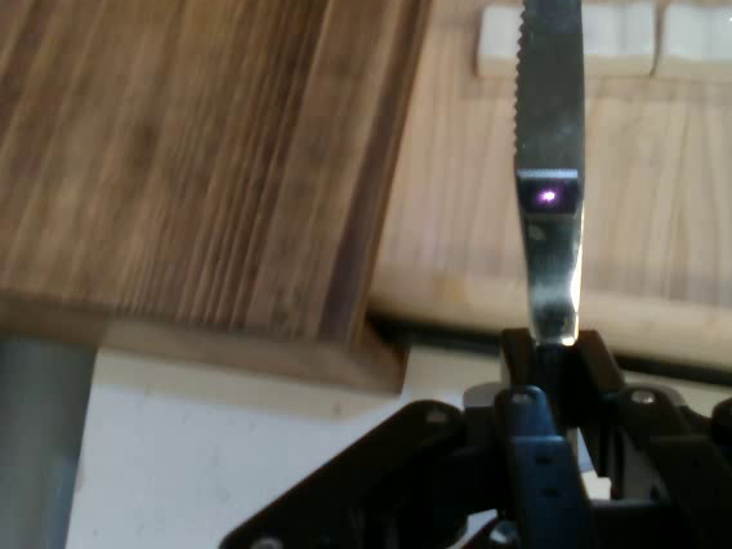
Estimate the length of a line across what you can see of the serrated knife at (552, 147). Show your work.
True size ≈ 1.3 cm
Edge pixels: (516, 147), (584, 147)
Size in the image = 584 - 516 = 68 px
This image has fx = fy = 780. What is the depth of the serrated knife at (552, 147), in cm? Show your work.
Distance = focal length * true size / size in the image = 780 * 1.3 / 68 = 14.9 cm
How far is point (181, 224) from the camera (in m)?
0.367
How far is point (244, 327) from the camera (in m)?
0.346
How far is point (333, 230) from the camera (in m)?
0.355
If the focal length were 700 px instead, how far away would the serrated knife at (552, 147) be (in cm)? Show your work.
Distance = focal length * true size / size in the image = 700 * 1.3 / 68 = 13.4 cm
